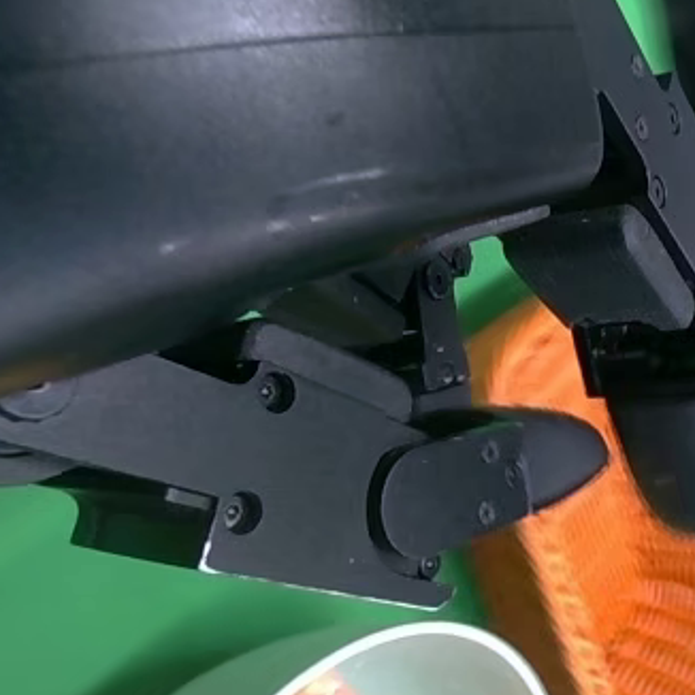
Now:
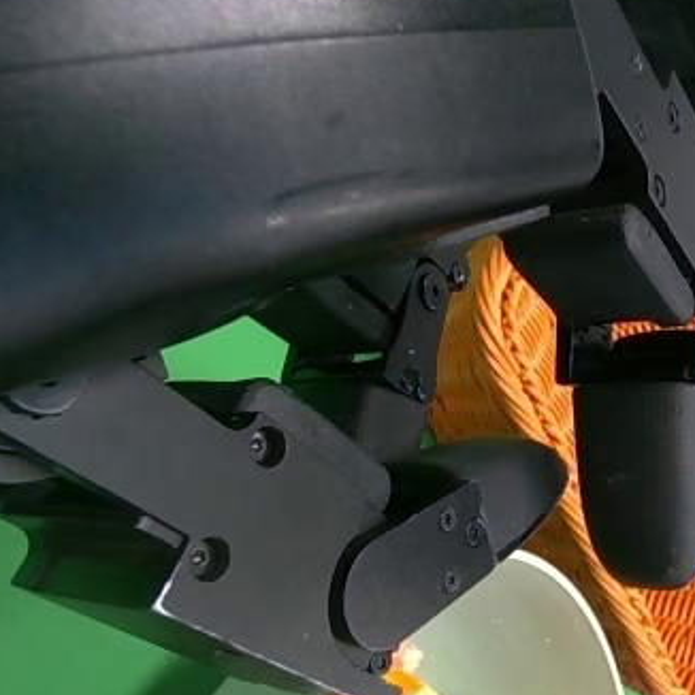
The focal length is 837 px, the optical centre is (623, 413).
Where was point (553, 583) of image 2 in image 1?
[507, 664]
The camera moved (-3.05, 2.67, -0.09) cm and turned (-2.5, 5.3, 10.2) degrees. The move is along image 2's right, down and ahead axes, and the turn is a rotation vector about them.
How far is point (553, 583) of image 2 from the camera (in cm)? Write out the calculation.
Match in image 1: (507, 664)
Lens distortion: small
Without the rotation = (507, 664) rotated by (2.5, -5.3, -10.2) degrees = (473, 652)
Parallax in x = 473 − 553 = -80 px
Pixels from centre = 473 − 623 = -150 px
Depth = (focal length × move right − pixels from centre × move ahead) ÷ parallax = (837 × (-3.05) − (-150) × (-0.09)) ÷ (-80) = (-2552.85 − 13.5) ÷ (-80) = -2566.35 ÷ (-80) = 32.1 cm
